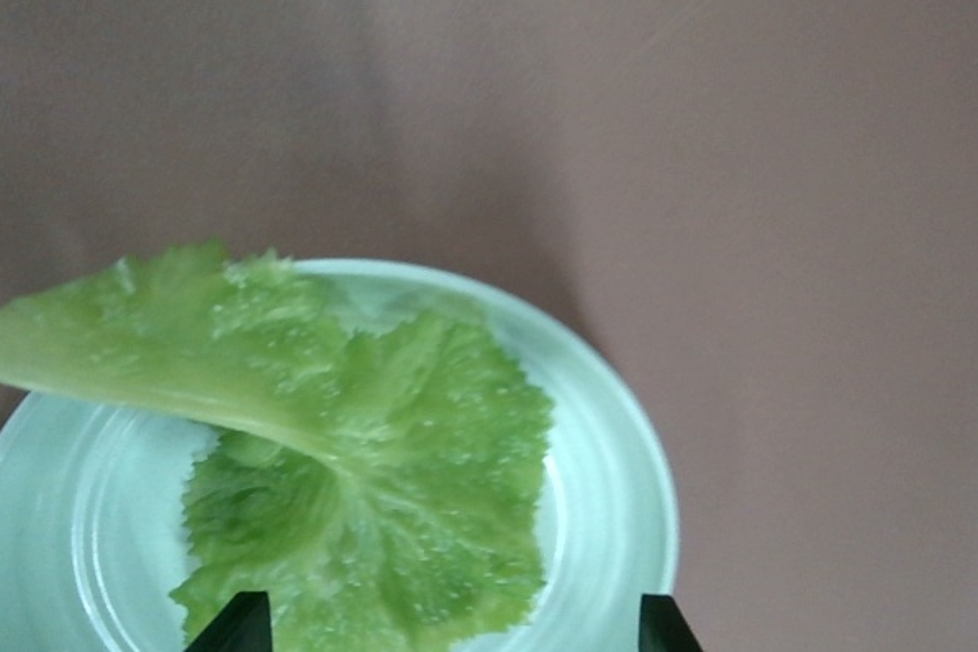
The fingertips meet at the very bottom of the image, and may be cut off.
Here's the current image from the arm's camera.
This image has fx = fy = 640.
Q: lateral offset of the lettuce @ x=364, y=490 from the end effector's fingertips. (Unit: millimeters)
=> 26 to the left
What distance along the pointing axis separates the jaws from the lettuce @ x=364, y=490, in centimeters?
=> 1.6
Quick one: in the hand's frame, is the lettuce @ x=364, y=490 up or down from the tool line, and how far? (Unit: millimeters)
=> 33 up
